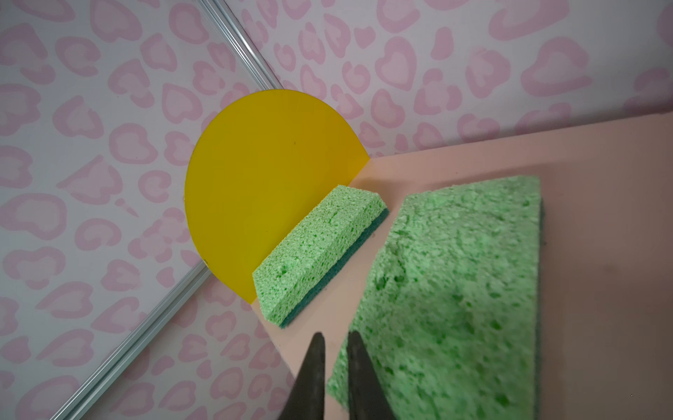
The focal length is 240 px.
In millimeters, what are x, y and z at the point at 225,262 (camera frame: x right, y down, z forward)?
(-95, 42, 206)

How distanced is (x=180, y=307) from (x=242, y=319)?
13.5 centimetres

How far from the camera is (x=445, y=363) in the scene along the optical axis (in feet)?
0.275

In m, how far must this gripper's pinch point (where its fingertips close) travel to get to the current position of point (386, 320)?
0.028

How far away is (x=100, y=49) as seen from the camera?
411 millimetres

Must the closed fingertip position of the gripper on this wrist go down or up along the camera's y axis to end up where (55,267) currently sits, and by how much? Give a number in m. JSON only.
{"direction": "down", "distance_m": 0.036}

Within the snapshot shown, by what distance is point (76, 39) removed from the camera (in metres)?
0.394

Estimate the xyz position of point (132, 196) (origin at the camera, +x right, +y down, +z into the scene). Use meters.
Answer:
(-0.377, -0.026, 0.440)

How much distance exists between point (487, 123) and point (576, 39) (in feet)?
0.392

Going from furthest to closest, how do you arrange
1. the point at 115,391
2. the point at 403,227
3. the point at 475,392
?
the point at 115,391 > the point at 403,227 > the point at 475,392

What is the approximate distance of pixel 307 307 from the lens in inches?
6.72

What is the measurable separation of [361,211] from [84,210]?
0.503 metres

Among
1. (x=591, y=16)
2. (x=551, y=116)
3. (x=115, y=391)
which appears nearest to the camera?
(x=591, y=16)

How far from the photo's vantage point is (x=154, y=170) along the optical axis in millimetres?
458

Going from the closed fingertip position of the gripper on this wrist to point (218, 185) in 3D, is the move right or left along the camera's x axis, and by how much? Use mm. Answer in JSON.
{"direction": "left", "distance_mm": 96}

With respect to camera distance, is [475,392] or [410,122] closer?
[475,392]

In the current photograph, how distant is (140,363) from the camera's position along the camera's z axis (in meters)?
0.450

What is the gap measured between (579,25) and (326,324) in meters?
0.367

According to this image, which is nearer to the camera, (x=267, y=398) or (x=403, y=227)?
(x=403, y=227)

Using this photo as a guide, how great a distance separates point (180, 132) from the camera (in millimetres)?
480

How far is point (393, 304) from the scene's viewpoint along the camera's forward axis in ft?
0.365

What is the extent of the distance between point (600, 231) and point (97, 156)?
61.8 centimetres

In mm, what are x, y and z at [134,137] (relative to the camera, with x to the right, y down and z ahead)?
(-373, -129, 440)

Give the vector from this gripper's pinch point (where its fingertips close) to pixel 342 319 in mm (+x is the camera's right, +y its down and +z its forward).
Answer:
(6, 13, 53)

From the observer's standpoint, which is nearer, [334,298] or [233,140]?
[334,298]

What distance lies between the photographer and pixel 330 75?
468 mm

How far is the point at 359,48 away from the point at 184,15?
373 millimetres
